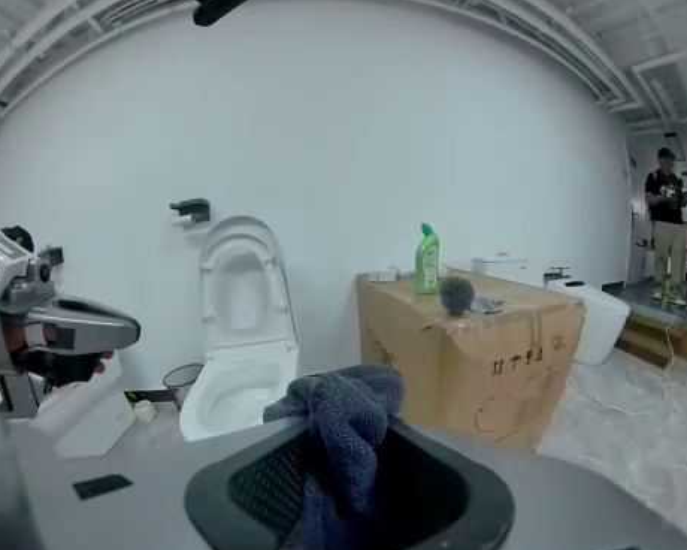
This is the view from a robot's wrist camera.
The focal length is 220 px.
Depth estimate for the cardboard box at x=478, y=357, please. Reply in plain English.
The depth at the cardboard box at x=478, y=357 is 42.6 centimeters.

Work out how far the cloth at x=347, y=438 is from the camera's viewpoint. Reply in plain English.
By my estimate, the cloth at x=347, y=438 is 8.0 centimeters from the camera.

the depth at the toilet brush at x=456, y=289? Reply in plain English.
The toilet brush at x=456, y=289 has a depth from the camera of 45.0 centimeters.

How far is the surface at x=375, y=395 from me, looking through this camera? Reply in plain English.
Looking through the camera, the surface at x=375, y=395 is about 9.7 centimeters away.

